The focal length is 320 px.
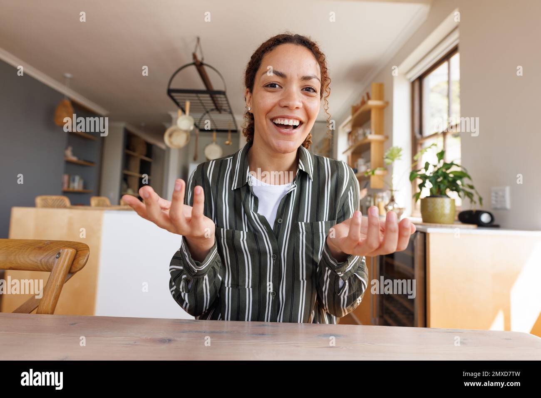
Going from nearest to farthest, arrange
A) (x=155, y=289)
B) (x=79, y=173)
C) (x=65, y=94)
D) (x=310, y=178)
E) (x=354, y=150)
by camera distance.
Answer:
1. (x=310, y=178)
2. (x=155, y=289)
3. (x=354, y=150)
4. (x=65, y=94)
5. (x=79, y=173)

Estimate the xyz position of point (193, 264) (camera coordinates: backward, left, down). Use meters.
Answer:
(-0.74, 0.18, 0.15)

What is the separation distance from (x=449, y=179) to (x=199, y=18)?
2546 millimetres

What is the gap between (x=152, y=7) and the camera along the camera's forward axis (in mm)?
2824

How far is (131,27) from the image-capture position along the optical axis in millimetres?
3162

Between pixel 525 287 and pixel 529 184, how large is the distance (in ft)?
1.65

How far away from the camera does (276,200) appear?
1000mm

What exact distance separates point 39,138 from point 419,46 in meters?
4.96

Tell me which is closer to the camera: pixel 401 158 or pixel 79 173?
pixel 401 158

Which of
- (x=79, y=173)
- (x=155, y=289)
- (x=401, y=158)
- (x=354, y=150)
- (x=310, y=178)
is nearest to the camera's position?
(x=310, y=178)

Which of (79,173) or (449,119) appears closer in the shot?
(449,119)

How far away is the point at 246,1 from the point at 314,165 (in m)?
2.28

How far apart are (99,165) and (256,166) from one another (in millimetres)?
6549

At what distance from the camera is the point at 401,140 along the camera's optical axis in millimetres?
3215

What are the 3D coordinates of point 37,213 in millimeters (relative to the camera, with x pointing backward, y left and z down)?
(-2102, 1511, 92)

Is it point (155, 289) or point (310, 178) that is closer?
point (310, 178)

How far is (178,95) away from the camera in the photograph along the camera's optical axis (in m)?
4.17

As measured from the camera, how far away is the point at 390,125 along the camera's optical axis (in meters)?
3.33

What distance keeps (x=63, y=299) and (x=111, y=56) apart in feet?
9.80

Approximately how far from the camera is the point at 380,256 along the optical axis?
2166mm

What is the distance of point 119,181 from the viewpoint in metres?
6.96

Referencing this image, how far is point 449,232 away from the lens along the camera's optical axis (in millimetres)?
1438

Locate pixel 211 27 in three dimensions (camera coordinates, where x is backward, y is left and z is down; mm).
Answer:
(-3092, 562, -1641)
